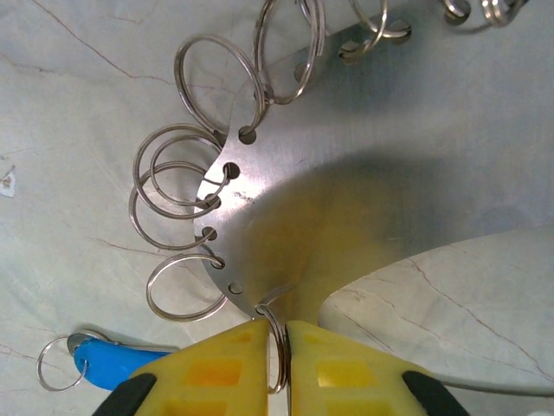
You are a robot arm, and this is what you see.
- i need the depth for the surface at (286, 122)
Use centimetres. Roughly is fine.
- around 8 cm
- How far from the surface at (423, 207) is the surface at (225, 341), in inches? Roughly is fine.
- around 2 in
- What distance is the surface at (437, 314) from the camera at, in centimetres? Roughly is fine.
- around 9 cm
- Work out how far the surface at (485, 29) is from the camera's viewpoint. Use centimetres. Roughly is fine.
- around 6 cm
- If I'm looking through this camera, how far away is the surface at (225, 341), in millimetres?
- around 77 mm
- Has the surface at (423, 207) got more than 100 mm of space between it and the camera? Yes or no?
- no
